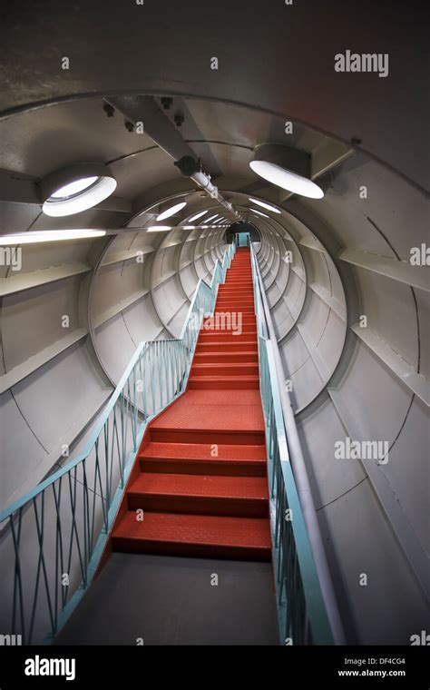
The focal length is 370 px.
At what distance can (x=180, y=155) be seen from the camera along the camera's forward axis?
328 cm

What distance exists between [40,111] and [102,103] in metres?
0.42

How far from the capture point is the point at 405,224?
8.71ft

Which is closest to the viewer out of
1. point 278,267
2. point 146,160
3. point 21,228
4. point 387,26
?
point 387,26

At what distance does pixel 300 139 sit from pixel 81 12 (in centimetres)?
193

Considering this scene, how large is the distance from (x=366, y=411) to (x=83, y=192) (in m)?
3.63

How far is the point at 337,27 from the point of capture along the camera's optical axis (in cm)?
141

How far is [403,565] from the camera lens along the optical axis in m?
2.82

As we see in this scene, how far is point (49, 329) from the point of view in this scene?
479 centimetres

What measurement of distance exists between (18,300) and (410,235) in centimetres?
388

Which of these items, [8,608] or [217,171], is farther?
[217,171]

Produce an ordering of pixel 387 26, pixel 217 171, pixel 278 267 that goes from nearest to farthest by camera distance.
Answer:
1. pixel 387 26
2. pixel 217 171
3. pixel 278 267

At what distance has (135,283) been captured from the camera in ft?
26.3

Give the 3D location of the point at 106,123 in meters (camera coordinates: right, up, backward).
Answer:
(-0.83, 1.69, -2.80)

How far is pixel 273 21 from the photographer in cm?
141

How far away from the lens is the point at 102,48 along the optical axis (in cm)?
150

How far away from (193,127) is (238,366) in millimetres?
4248

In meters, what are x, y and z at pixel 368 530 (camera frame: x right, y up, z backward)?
(1.39, -1.68, -3.31)

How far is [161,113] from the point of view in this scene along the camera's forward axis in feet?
8.93

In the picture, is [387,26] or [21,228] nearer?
[387,26]

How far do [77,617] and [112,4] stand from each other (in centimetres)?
375

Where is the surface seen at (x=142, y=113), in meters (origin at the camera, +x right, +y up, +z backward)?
(-0.49, 1.58, -2.50)

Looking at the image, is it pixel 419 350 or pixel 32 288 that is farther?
pixel 32 288
